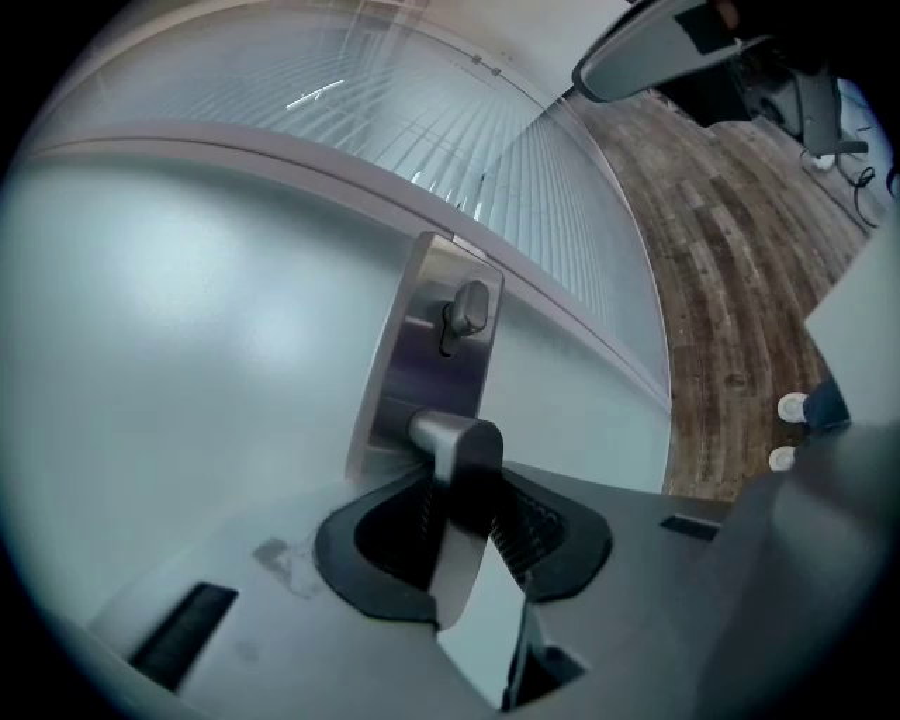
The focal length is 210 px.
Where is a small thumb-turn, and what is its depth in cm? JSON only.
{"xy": [470, 314], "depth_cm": 10.8}
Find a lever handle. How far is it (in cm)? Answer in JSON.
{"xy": [453, 439], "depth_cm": 8.3}
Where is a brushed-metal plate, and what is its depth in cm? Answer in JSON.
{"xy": [416, 350], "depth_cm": 11.2}
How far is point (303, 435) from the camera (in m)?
0.121
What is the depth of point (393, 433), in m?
0.105
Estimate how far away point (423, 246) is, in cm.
12.1
